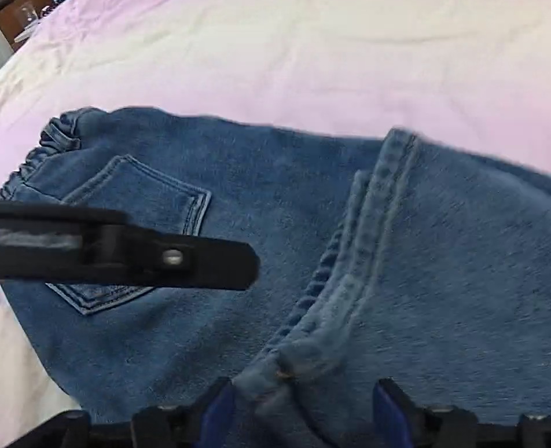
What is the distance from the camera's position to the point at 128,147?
347 millimetres

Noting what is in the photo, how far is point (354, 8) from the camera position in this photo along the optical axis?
41.8 centimetres

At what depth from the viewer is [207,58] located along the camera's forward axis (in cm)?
44.7

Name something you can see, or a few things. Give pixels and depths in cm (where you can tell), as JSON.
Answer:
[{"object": "jeans", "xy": [512, 300]}, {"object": "bed", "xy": [368, 11], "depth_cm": 40.8}]

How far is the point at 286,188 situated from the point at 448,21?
0.25 metres

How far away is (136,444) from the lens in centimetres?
7.3

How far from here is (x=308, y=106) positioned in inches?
13.19

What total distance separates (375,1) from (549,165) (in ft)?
0.94

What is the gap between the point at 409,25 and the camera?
1.211 ft

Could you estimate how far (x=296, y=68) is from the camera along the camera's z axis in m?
0.38

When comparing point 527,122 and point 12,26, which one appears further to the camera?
point 12,26

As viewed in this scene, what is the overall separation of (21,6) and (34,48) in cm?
100.0

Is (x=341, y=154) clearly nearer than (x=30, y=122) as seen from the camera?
Yes

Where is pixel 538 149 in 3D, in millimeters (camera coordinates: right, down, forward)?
(168, -54, 239)

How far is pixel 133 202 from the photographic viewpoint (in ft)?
1.01

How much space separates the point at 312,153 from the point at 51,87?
522mm

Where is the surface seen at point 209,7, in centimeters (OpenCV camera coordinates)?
(-9.4, -30.0, 53.6)

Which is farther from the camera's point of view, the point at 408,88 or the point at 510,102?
the point at 408,88
